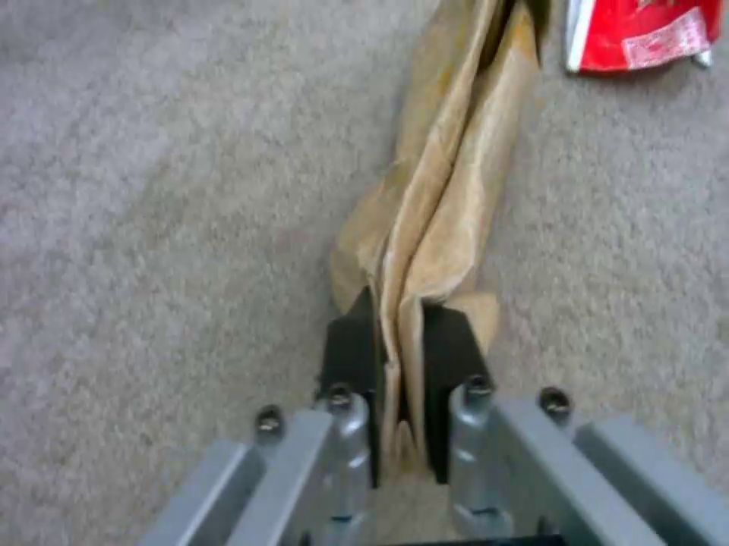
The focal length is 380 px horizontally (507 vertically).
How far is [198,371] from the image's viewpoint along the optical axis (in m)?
0.144

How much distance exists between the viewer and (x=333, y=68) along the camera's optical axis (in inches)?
8.05

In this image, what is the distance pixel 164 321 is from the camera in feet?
0.489

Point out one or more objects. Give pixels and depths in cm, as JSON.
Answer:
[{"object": "rag", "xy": [641, 30], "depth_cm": 21.8}]

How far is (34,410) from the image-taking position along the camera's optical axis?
0.134m

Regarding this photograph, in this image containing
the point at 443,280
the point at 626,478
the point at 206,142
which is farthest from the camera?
the point at 206,142

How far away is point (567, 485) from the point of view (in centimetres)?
6.1

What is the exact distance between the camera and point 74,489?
126 mm

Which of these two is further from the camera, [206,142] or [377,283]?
[206,142]

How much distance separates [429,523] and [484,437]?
64 millimetres

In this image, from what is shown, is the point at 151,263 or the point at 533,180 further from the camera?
the point at 533,180

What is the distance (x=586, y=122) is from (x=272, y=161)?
0.173 metres

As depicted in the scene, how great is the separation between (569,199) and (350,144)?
113 mm

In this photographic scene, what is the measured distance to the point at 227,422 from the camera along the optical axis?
0.454 ft

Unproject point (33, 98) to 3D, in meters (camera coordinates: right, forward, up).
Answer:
(-0.161, 0.180, 0.063)

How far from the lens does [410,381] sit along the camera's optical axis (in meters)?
0.109

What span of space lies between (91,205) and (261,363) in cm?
9.6

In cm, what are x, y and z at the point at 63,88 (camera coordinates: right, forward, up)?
(-15.0, 18.4, 6.8)
